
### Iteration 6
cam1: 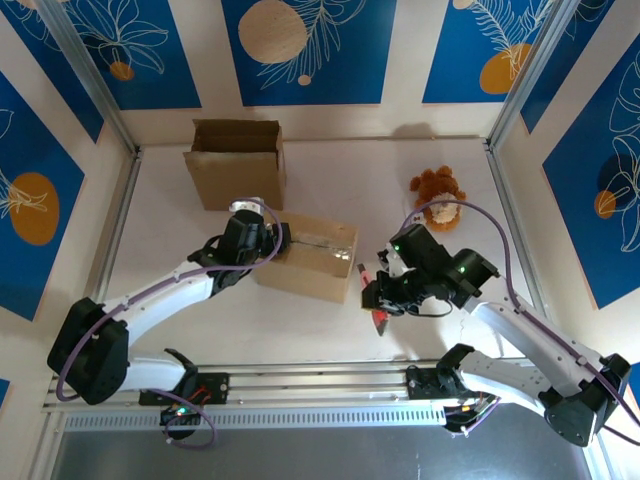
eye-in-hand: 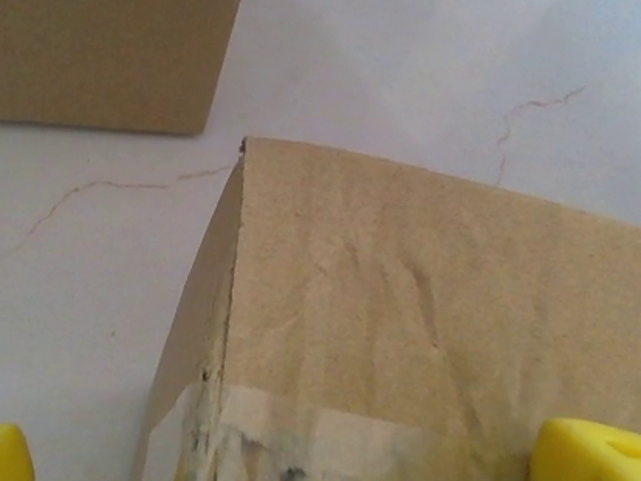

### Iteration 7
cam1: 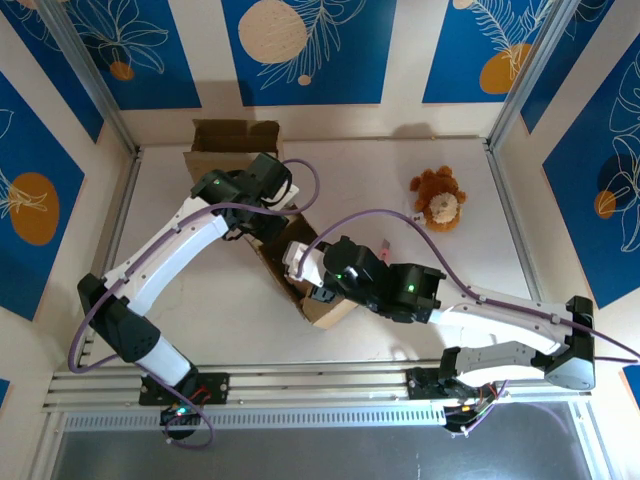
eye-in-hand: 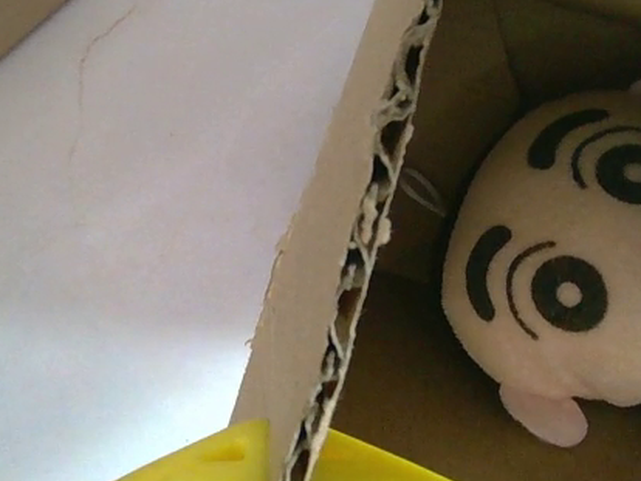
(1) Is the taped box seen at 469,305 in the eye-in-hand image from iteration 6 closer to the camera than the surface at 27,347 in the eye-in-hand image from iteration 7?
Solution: yes
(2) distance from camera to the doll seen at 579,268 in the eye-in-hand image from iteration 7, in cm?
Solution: around 18.7 centimetres
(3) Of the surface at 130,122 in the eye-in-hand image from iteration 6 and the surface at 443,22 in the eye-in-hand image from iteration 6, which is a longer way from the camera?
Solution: the surface at 443,22 in the eye-in-hand image from iteration 6
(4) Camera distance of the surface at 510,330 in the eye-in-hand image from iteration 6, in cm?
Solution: around 10.8 centimetres
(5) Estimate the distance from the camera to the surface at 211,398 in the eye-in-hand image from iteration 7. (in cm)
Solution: around 32.3 centimetres
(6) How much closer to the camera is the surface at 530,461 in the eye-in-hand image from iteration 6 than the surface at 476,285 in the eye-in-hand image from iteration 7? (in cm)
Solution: 10.7 centimetres
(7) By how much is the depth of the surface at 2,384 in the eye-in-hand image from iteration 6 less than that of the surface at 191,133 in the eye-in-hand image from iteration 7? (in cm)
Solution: 10.7 centimetres
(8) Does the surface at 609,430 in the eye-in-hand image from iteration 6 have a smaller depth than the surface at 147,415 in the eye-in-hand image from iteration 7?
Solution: yes
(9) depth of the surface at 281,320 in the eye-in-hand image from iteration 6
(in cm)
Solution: around 9.6 centimetres
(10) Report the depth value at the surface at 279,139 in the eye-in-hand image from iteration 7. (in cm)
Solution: around 30.7 centimetres
